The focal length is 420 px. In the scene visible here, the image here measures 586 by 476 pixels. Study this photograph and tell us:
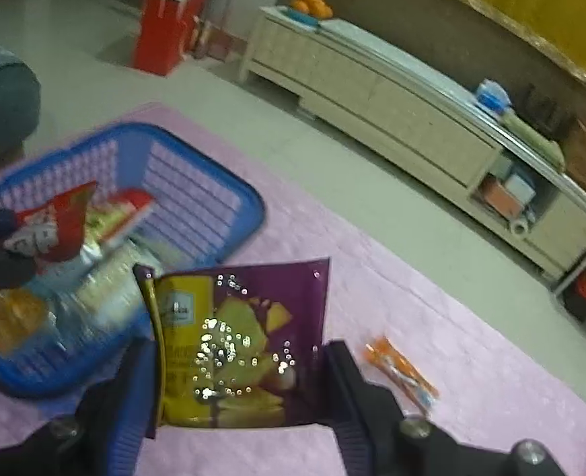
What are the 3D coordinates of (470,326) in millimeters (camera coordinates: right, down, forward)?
(256, 124, 540)

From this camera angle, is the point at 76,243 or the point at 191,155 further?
the point at 191,155

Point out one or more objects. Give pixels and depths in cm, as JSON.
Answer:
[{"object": "purple chip bag", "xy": [243, 338], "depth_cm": 11.8}, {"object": "orange bar", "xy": [401, 368], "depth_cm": 41.2}]

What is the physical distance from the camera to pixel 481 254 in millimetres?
1526

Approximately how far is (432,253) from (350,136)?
0.65 m

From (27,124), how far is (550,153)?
1695 mm

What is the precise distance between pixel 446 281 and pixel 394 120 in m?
0.67

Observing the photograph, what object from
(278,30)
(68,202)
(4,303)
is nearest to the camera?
(68,202)

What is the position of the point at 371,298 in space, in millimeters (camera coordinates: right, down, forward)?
(98, 75, 505)

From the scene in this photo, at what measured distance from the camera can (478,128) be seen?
4.696ft

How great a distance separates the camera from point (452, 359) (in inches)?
19.02

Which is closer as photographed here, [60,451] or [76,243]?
[60,451]

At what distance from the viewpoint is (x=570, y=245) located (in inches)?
57.70

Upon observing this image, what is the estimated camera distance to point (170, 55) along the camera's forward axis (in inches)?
61.21

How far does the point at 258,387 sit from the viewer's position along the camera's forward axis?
0.370 ft

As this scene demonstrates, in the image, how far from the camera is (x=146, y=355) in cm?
10.6

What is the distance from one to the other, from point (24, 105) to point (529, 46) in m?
1.84

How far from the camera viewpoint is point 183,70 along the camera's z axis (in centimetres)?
171.2
